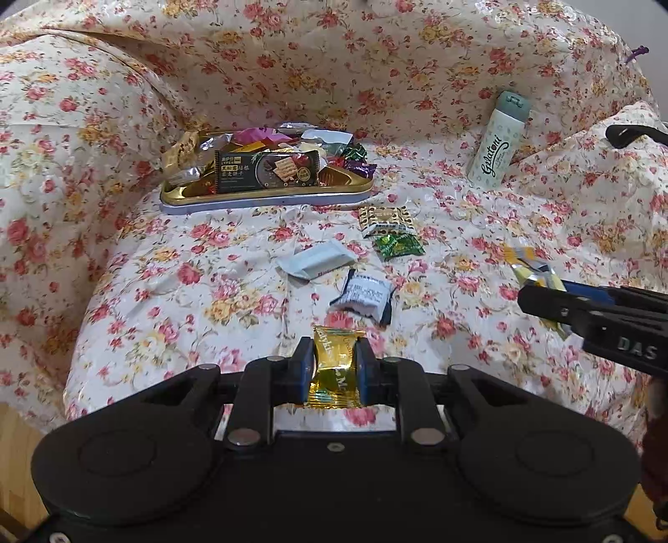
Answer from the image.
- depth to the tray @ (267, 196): 0.389 m.
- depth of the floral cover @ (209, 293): 0.306 m.
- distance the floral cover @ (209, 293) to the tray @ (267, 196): 0.152 m.
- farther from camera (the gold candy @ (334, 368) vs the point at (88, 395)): The point at (88, 395).
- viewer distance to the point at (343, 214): 0.416 m.
